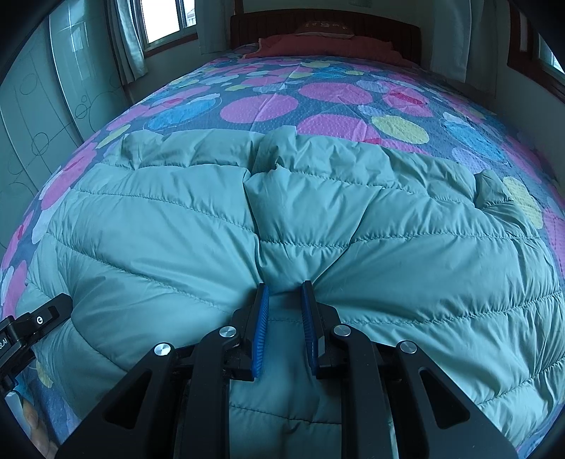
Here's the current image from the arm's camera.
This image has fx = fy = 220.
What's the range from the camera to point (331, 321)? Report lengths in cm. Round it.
Roughly 8 centimetres from the viewpoint.
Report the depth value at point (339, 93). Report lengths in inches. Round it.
Close to 15 inches.
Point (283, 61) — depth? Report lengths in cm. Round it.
Somewhere near 74 centimetres.
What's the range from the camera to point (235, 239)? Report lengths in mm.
Roughly 123 millimetres from the viewpoint.
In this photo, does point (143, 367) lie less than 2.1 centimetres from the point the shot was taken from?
No.
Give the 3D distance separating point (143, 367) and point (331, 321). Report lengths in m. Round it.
Approximately 0.08 metres.
